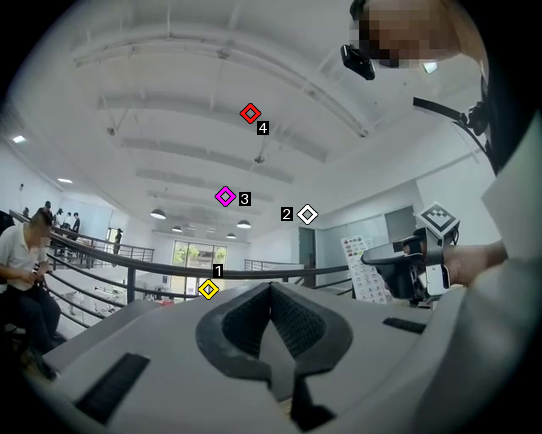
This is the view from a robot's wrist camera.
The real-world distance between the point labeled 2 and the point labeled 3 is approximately 12.1 ft.
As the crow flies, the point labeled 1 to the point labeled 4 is 31.2 ft.
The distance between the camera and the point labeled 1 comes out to 24.6 ft.
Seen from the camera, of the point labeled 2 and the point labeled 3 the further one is the point labeled 3.
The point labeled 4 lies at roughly 7.3 ft from the camera.
